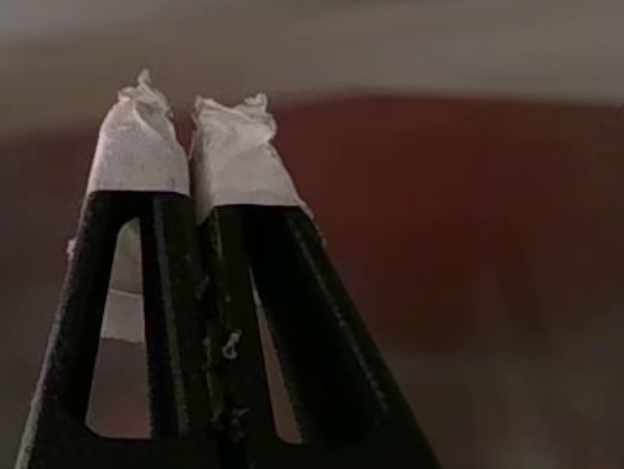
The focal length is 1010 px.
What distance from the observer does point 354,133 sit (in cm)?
50.9

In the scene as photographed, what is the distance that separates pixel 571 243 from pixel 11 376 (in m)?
0.336

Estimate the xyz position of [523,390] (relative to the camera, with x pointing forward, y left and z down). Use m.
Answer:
(0.649, -0.121, 0.091)

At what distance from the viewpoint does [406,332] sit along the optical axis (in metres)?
0.610

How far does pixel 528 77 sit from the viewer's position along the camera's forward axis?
492 mm

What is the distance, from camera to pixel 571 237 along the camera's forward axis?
1.850ft

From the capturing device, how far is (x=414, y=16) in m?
0.347

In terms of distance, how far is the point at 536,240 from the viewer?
56.4cm

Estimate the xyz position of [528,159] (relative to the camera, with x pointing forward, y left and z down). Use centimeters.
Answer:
(52.7, -10.2, -3.7)

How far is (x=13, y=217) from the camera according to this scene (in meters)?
0.533

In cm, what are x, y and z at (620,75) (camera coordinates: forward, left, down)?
(49.5, -13.6, -7.3)

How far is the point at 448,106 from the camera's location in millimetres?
503

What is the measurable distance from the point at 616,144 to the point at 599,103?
2.7 centimetres

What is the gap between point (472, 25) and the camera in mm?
356
